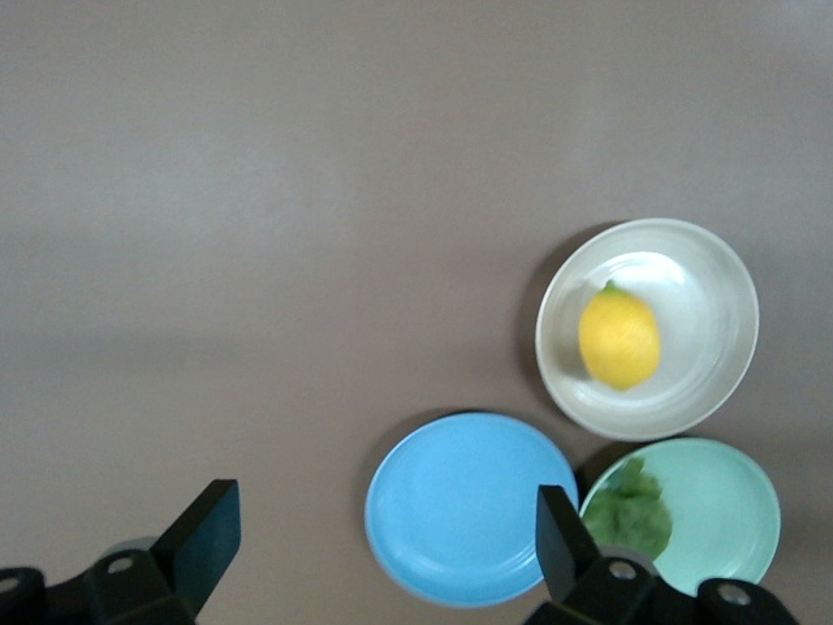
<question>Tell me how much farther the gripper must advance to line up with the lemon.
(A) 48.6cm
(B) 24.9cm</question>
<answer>B</answer>
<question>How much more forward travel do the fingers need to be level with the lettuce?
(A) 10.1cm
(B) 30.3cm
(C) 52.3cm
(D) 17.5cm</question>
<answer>B</answer>
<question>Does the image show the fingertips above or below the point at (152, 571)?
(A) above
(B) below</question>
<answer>A</answer>
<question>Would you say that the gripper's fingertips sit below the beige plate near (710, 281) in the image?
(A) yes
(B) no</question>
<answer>A</answer>
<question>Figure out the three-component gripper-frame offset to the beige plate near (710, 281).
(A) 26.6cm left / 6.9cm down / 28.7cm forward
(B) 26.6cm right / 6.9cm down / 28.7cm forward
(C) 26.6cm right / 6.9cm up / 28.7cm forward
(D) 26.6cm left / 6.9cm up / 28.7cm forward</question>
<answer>C</answer>
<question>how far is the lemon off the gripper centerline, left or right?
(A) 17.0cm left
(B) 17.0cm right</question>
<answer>B</answer>
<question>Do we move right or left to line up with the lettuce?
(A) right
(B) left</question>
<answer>A</answer>
